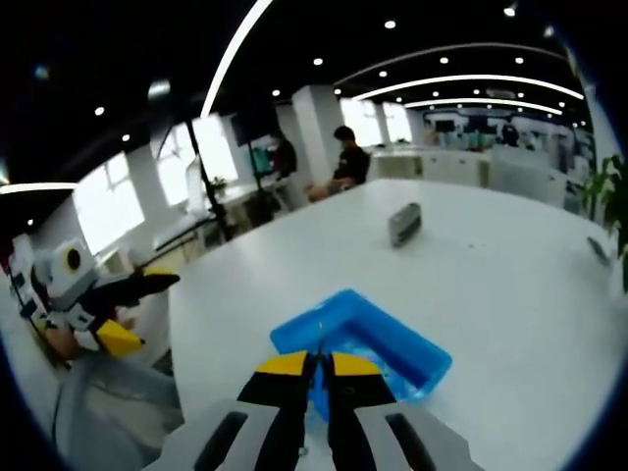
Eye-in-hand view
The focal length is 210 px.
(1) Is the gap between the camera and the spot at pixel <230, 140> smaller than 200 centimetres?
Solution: No.
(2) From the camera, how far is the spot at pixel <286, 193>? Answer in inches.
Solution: The camera is 91.0 inches from the spot at pixel <286, 193>.
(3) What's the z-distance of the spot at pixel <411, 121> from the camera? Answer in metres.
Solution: Its depth is about 5.177 metres.
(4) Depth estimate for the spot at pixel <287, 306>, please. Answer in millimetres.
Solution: Approximately 351 millimetres.
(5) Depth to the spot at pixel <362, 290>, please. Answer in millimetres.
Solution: About 344 millimetres from the camera.
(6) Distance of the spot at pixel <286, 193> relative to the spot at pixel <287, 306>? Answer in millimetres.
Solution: My estimate is 2120 millimetres.
